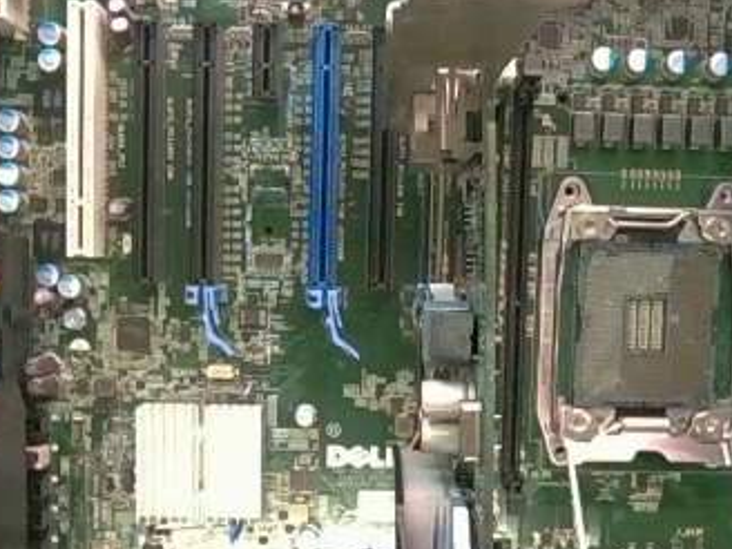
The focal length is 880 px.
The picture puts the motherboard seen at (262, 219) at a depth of 31 centimetres.
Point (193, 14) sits 31 centimetres from the camera.
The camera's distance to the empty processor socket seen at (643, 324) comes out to 31 centimetres.
